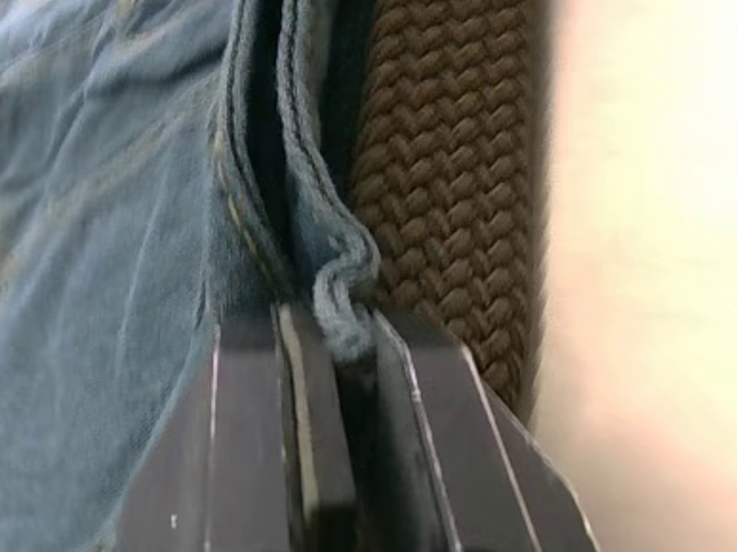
I'm wondering how far the belt located at (454, 107) is from the spot at (568, 27).
1. 1.2 inches
2. 4.7 inches
3. 9.2 inches
4. 2.4 inches

1

Could you check if the belt located at (454, 107) is closer to the camera than 3 inches?
1. Yes
2. No

2

depth of the spot at (39, 8)
1. 2.8 inches
2. 13.6 inches
3. 6.2 inches

2

